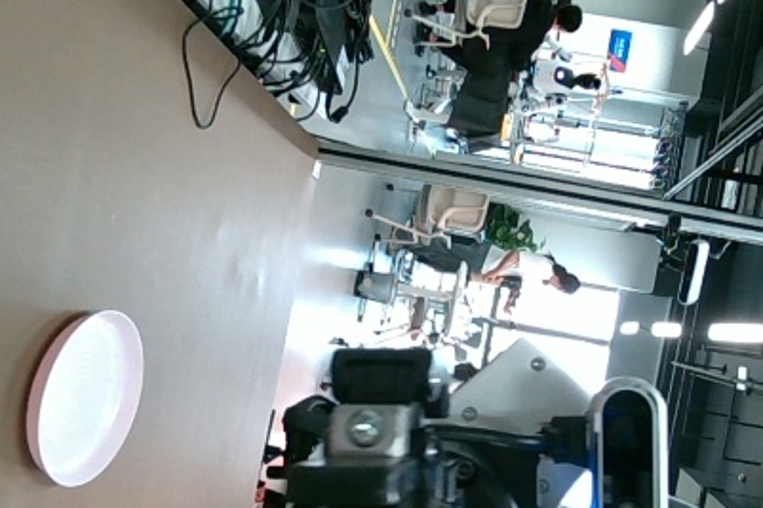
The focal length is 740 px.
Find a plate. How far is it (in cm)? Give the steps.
Position in the image: (86, 387)
Endpoints: (55, 482), (112, 311)
Apparent span = sqrt((112 - 55)**2 + (482 - 311)**2) = 180 px
True span ~ 18.1 cm
Depth = focal length * true span / apparent span = 740 * 18.1 / 180 = 74.4 cm
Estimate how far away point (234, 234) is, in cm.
110.2
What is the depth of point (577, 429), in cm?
25.5
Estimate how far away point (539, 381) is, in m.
0.296
